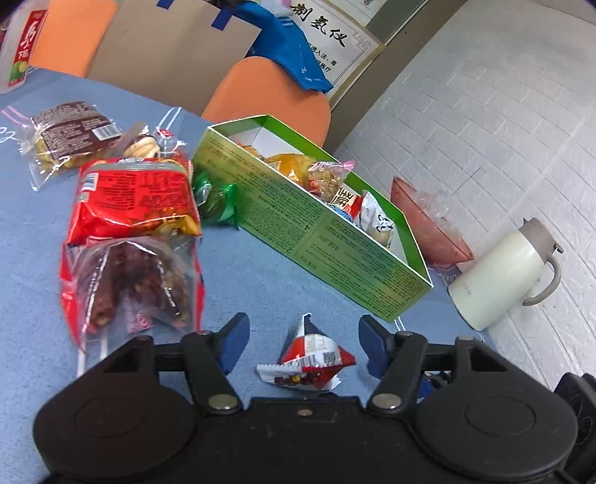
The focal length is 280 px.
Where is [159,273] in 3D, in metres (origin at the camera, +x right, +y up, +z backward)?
(-0.074, -0.009, -0.125)

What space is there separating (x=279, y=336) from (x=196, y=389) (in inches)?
5.40

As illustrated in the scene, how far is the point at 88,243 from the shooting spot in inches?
5.24

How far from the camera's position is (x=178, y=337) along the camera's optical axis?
0.480ft

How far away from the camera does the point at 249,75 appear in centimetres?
57.7

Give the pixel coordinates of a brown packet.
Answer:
(71,130)

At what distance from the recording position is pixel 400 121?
2.885ft

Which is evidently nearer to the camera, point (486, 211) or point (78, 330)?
point (78, 330)

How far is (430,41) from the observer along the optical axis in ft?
2.641

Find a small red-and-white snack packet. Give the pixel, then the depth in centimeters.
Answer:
(306,363), 15.0 centimeters

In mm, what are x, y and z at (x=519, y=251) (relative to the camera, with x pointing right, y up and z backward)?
(402, 8, -411)

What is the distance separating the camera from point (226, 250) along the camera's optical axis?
0.746 feet

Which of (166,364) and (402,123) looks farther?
(402,123)

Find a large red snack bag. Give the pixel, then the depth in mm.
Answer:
[134,197], 158 mm

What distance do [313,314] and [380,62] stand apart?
108.2 cm

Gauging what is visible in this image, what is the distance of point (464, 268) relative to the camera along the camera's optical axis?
0.605 meters

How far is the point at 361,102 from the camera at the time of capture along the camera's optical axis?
3.308 feet

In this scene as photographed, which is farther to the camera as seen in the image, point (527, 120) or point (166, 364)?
point (527, 120)

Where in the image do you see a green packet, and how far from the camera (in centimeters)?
(216, 197), 21.9 centimeters

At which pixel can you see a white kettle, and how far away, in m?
(503, 272), 0.428 m

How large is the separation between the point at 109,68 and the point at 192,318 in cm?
75.9

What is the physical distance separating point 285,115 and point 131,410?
0.748m

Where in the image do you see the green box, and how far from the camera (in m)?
[335, 238], 0.252 m
